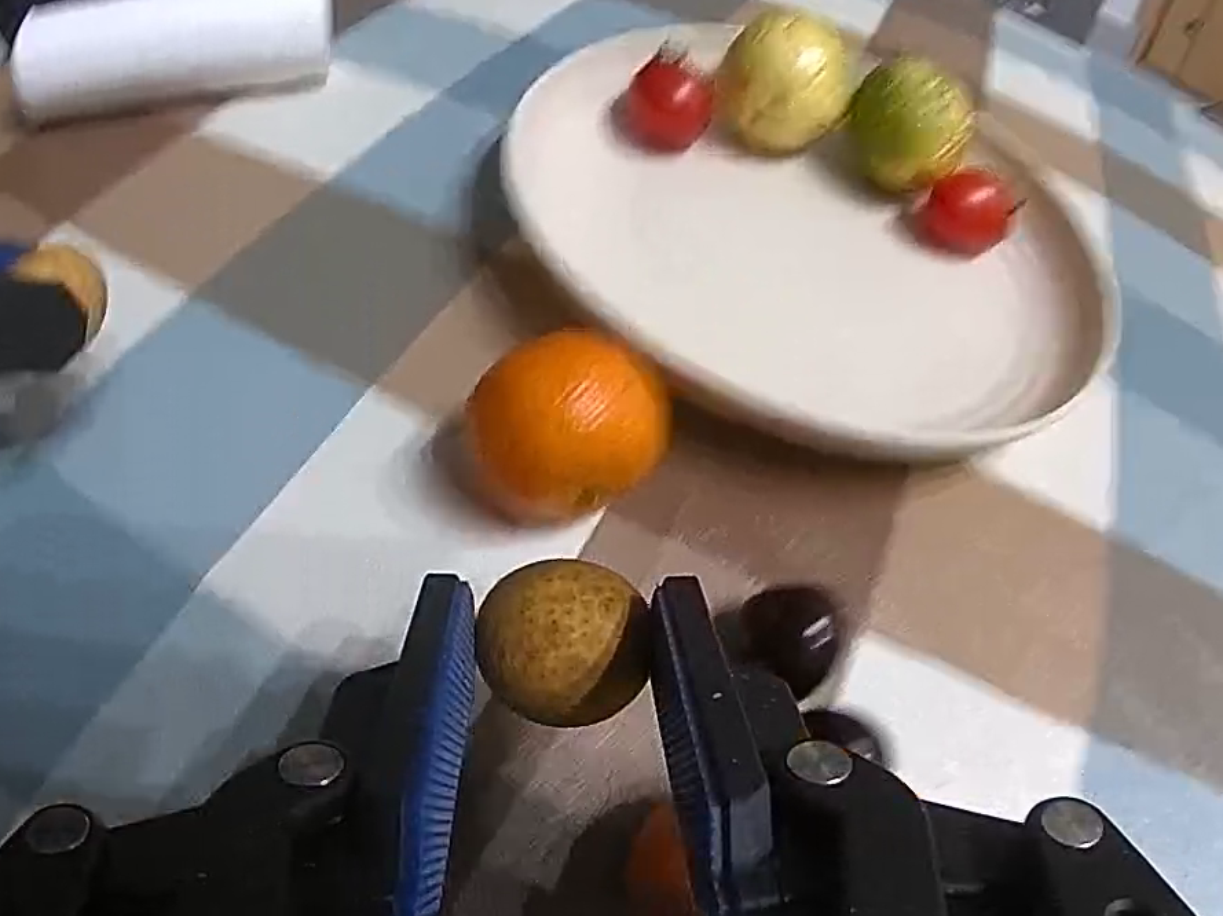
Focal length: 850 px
If paper is unrolled rightward across the image from beyond both, which of the white paper towel roll or the yellow fruit at pixel [560, 631] vanishes under it first? the white paper towel roll
If the orange at pixel [568, 421] were pushed straight toward the white paper towel roll, which way would it move from the camera's view, right or left? left
Suppose someone insists the yellow fruit at pixel [560, 631] is not closer to the camera than the white paper towel roll. Are they wrong or right? wrong
First claim: the orange at pixel [568, 421] is nearer the camera than the white paper towel roll. Second claim: the white paper towel roll is nearer the camera than the orange at pixel [568, 421]. Which is false, the first claim or the second claim? the second claim
